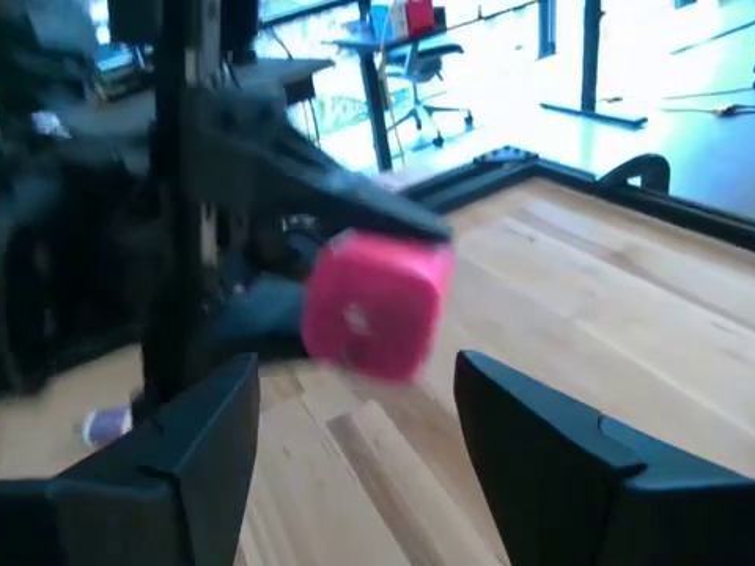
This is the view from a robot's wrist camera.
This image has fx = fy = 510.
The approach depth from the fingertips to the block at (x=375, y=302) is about 2.7 cm.
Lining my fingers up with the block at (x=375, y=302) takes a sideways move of 0.4 cm right.
